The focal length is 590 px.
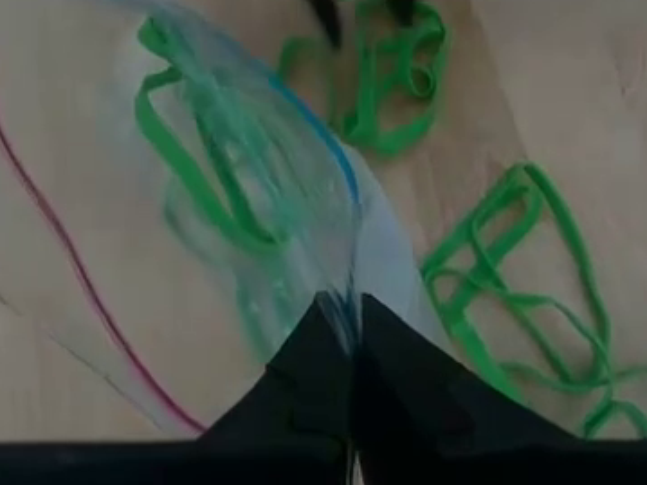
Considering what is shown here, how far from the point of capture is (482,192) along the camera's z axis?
0.212 metres

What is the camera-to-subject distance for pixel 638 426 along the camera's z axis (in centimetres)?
19.4

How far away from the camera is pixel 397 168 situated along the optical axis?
8.46 inches

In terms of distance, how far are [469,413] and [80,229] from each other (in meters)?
0.189

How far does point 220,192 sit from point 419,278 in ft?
0.255

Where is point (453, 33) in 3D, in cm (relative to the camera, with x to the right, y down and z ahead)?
(5.0, -8.1, 22.4)

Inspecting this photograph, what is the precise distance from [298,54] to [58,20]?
10.3 centimetres

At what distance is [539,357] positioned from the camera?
0.200 m

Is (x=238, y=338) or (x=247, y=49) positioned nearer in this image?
(x=238, y=338)

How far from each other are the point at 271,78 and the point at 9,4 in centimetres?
12.1

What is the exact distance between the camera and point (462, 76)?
220mm

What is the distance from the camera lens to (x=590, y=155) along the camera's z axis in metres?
0.212

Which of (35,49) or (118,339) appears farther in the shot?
(35,49)

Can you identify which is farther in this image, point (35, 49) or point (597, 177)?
point (35, 49)

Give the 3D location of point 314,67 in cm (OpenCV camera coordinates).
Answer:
(-0.4, -6.8, 22.4)

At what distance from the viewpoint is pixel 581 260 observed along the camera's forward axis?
0.204 metres

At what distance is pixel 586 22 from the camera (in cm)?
22.1

